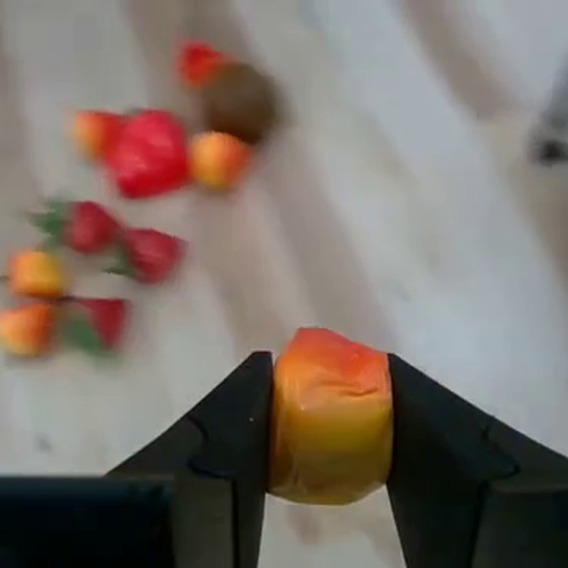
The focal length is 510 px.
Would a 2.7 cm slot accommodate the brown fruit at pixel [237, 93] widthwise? No
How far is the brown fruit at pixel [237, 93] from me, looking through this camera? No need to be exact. 30 cm
